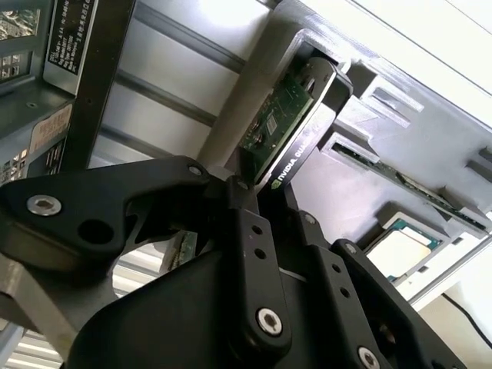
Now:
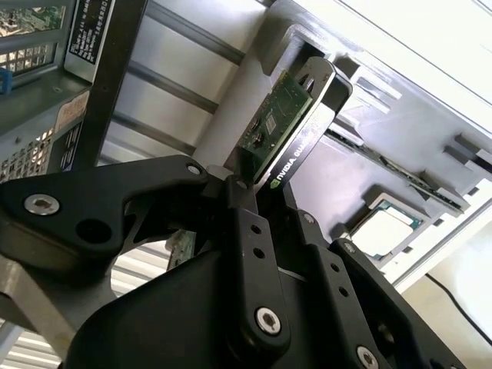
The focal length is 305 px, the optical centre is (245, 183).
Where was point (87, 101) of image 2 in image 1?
[70, 115]
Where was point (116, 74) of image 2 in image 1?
[101, 85]
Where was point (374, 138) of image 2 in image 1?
[390, 153]
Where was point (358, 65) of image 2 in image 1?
[374, 74]
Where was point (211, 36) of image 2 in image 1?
[208, 42]
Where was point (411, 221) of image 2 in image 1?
[429, 241]
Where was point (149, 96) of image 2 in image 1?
[140, 108]
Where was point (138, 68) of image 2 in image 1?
[128, 77]
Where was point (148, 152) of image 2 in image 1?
hidden
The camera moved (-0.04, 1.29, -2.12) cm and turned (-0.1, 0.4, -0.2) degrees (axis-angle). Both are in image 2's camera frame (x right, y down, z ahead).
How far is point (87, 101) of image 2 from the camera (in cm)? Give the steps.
In image 1: (70, 115)
Lens distortion: small
Without the rotation = (70, 115) rotated by (0.1, -0.4, 0.2) degrees = (67, 114)
Shift in x = 67 - 87 = -20 px
Pixels from centre = 67 - 245 = -178 px
Depth = (focal length * move right - pixels from centre * move ahead) / shift = (305 * (-0.04) - (-178) * (-2.12)) / (-20) = (-12.2 - 377.36) / (-20) = -389.56 / (-20) = 19.5 cm
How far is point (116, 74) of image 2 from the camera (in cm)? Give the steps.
In image 1: (101, 85)
Lens distortion: small
Without the rotation = (101, 85) rotated by (0.1, -0.4, 0.2) degrees = (99, 84)
Shift in x = 99 - 116 = -17 px
Pixels from centre = 99 - 245 = -146 px
Depth = (focal length * move right - pixels from centre * move ahead) / shift = (305 * (-0.04) - (-146) * (-2.12)) / (-17) = (-12.2 - 309.52) / (-17) = -321.72 / (-17) = 18.9 cm
